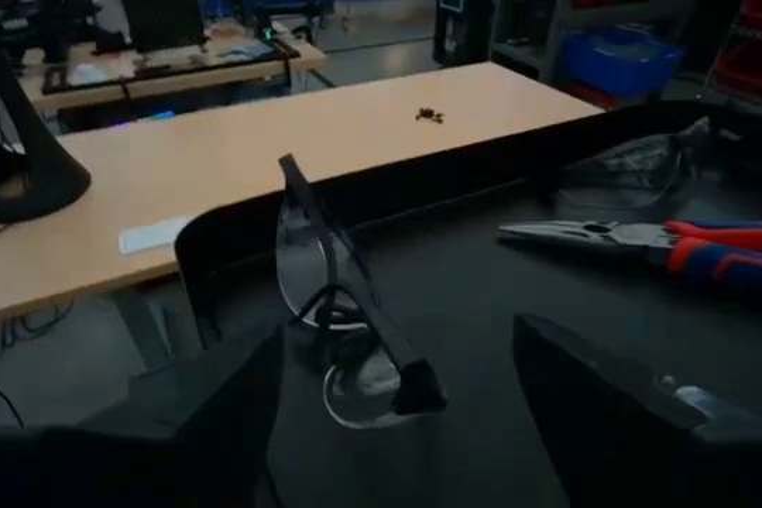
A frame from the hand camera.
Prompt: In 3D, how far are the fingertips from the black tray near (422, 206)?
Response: Around 21.3 cm to the black tray near (422, 206).

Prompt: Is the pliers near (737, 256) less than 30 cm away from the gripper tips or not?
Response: Yep.

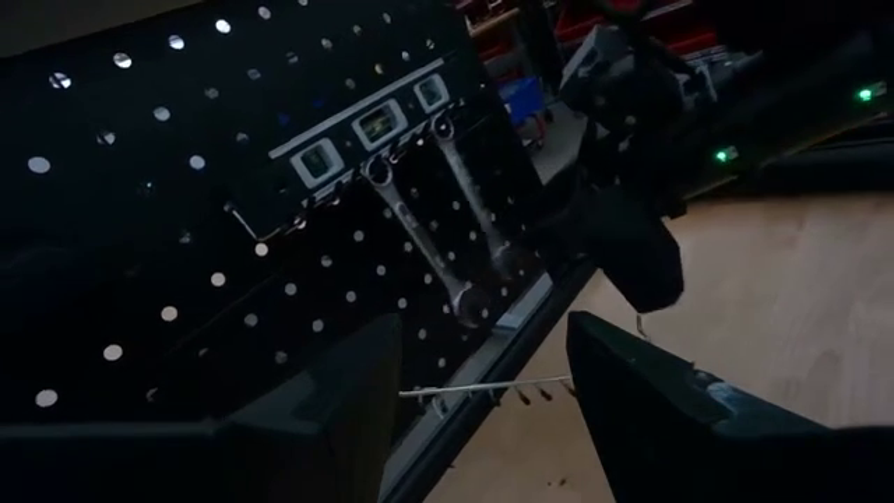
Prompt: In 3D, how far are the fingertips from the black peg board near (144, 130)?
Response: Around 24.9 cm to the black peg board near (144, 130).

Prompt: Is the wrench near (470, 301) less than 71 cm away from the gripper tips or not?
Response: Yep.

